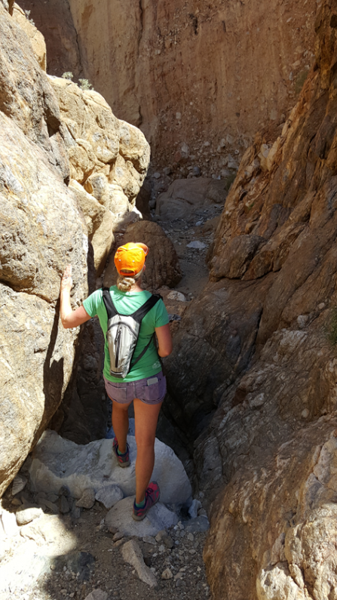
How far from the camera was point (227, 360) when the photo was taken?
496 cm

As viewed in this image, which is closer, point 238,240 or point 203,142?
point 238,240

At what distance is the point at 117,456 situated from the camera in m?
3.27

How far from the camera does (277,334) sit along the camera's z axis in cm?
432

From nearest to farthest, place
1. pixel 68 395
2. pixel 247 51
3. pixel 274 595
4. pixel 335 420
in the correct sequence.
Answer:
1. pixel 274 595
2. pixel 335 420
3. pixel 68 395
4. pixel 247 51

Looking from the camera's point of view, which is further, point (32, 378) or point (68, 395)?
point (68, 395)

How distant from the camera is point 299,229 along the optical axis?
17.4ft

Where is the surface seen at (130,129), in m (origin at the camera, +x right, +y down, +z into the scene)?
(-0.67, -3.03, 8.09)

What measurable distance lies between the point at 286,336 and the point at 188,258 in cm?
526

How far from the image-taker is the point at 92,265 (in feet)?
13.2

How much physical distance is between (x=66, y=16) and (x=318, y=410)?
17.5m

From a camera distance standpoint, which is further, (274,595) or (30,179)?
(30,179)

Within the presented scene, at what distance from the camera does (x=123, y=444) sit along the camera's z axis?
3.21 metres

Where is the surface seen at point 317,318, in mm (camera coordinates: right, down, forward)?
(1278, 160, 3940)

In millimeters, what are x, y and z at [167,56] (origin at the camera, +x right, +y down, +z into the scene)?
(-23, -7364, 13614)

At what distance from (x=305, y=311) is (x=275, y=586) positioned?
261cm

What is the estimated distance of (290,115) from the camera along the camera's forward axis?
7.15 m

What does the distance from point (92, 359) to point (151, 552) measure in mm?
2245

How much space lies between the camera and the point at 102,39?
14.9 metres

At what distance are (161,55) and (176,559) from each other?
14.2 metres

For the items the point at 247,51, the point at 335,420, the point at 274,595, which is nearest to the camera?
the point at 274,595

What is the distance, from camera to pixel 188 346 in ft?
17.7

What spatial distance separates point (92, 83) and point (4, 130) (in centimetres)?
1413
